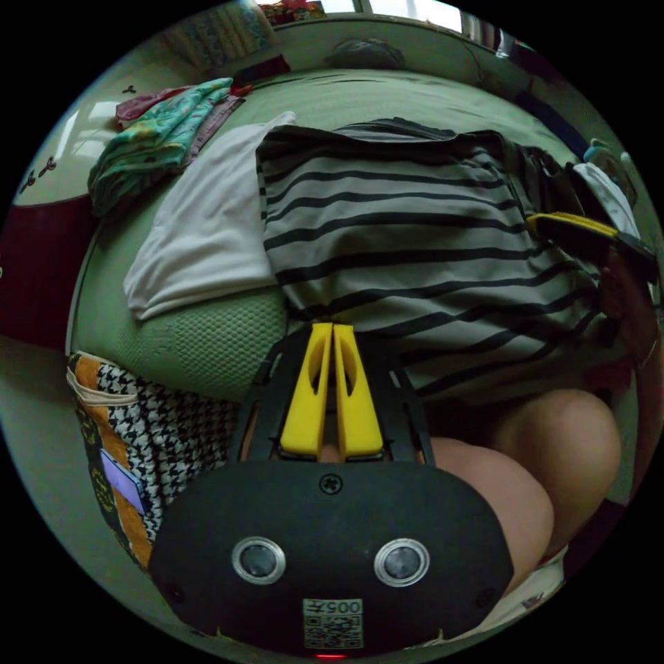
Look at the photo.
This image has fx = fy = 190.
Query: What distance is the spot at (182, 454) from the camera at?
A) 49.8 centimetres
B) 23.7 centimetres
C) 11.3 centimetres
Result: B
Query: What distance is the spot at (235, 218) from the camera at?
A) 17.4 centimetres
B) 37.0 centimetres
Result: A
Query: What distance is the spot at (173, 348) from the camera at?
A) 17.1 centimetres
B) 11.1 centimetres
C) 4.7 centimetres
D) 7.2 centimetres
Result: A
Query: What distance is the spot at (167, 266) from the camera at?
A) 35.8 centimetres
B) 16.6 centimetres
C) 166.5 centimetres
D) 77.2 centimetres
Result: B
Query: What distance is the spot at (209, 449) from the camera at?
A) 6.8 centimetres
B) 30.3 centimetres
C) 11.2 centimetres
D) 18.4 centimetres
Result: B
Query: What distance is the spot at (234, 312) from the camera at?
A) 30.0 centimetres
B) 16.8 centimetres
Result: B
